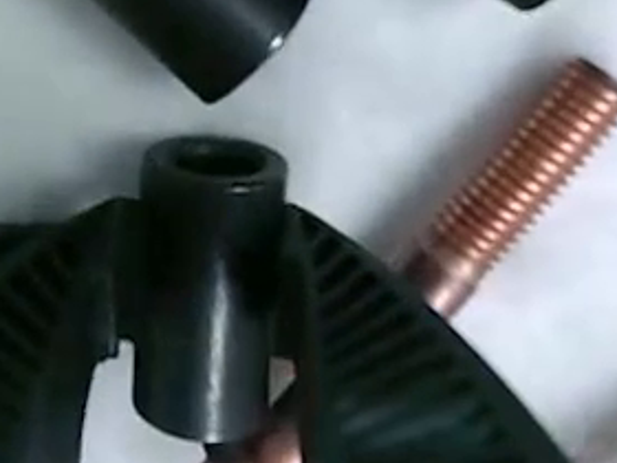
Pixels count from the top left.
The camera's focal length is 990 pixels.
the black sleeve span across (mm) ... 16
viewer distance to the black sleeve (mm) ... 109
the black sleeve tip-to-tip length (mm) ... 35
